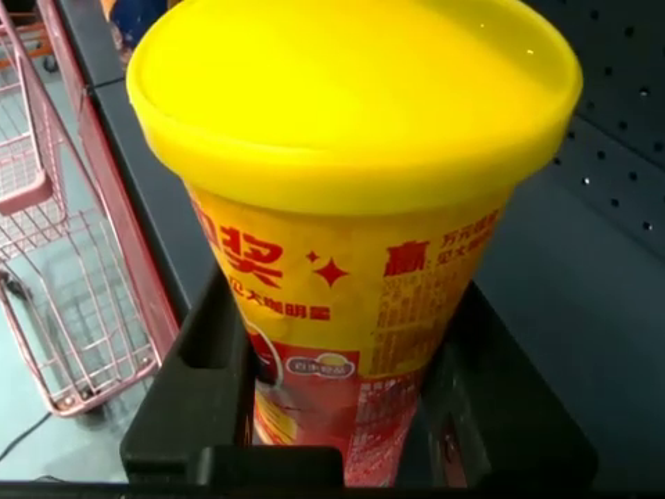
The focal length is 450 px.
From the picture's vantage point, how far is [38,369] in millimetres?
1166

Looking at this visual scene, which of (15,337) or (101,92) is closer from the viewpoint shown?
(101,92)

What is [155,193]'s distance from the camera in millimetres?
335

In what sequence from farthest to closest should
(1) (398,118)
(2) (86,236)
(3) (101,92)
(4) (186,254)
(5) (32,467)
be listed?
(2) (86,236), (5) (32,467), (3) (101,92), (4) (186,254), (1) (398,118)

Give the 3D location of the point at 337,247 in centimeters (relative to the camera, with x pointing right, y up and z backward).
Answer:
(0.1, 0.0, -6.0)

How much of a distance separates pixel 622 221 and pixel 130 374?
1200 millimetres

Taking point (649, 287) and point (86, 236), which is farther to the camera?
point (86, 236)

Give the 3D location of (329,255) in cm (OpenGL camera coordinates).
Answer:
(-0.1, -0.1, -6.1)

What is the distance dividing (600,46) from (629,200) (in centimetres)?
10.2

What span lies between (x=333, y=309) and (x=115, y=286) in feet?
4.822

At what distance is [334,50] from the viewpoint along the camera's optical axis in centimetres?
6.3

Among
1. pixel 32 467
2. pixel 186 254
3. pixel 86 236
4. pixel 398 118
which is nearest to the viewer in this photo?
pixel 398 118

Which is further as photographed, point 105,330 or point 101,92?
point 105,330

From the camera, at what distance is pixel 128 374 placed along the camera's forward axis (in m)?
1.198

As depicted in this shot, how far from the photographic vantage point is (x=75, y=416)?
113.9cm

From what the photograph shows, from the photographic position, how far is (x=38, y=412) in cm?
118.3

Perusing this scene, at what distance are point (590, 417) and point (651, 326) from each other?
0.077 meters

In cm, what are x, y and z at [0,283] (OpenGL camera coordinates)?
(-93.0, -9.5, -119.8)

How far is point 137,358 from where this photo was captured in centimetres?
121.2

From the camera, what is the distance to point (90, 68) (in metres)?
0.446

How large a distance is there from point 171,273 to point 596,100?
29.7cm

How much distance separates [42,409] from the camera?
1184 mm

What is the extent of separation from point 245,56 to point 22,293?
1581 mm
